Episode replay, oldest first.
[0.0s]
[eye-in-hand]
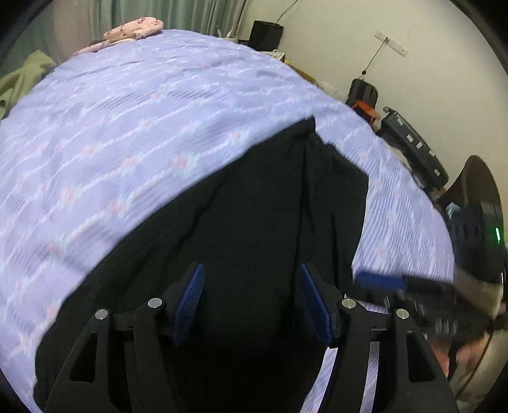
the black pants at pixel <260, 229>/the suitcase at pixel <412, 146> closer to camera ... the black pants
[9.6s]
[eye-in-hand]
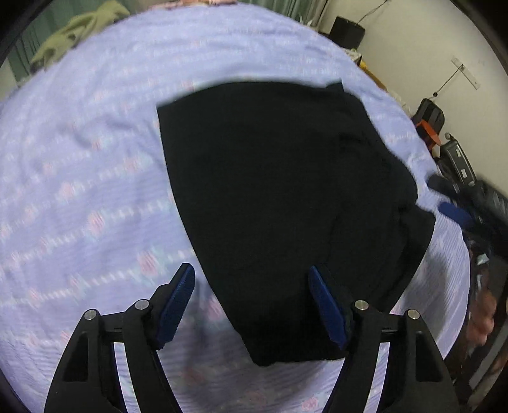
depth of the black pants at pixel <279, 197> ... 6.4 inches
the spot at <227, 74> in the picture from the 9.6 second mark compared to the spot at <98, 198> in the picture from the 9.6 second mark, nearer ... the spot at <98, 198> in the picture from the 9.6 second mark
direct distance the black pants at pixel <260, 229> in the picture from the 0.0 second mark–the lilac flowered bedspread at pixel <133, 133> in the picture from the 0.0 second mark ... 8.0 inches
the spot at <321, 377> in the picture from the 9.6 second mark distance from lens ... 4.9 inches
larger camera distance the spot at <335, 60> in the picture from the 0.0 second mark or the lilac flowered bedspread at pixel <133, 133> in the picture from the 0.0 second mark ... the spot at <335, 60> in the picture from the 0.0 second mark
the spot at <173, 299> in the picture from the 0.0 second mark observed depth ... 3.1 inches
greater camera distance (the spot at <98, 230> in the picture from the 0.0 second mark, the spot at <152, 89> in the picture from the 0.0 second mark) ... the spot at <152, 89> in the picture from the 0.0 second mark
